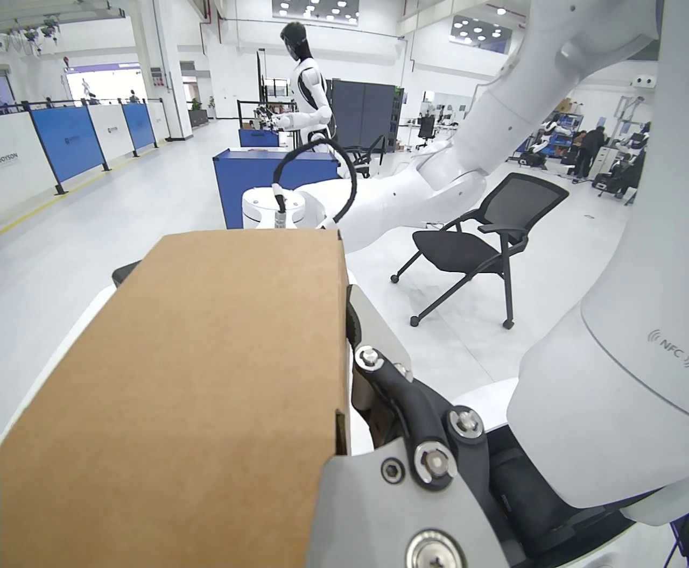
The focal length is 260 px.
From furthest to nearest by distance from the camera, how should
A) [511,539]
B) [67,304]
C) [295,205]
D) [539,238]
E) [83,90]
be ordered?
1. [83,90]
2. [539,238]
3. [67,304]
4. [511,539]
5. [295,205]

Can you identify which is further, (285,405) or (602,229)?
(602,229)

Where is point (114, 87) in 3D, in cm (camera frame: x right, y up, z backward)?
(-453.3, 418.5, -483.2)

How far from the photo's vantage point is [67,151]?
3296 millimetres

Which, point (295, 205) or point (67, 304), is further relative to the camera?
point (67, 304)

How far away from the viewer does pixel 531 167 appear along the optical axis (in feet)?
17.318

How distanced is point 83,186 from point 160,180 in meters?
1.030

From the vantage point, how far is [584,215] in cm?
357.1

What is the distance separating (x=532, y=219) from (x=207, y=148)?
6.296 metres

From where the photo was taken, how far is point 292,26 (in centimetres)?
178.5

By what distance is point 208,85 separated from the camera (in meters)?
6.005

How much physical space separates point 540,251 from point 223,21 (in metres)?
7.740

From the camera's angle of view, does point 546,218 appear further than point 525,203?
Yes

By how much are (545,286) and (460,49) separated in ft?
20.553

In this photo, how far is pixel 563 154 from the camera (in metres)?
5.181

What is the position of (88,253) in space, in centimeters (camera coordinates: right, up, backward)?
(-202.2, 31.5, -200.2)

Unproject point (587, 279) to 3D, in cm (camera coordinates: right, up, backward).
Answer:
(214.6, 9.9, -207.4)

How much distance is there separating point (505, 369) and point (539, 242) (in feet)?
6.809

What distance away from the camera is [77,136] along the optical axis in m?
3.437

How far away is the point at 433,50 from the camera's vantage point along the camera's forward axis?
17.228 ft

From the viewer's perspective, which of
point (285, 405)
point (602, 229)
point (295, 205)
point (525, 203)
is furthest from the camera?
point (602, 229)

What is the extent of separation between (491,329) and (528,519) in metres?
1.080

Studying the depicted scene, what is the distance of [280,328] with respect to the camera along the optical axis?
7.6cm
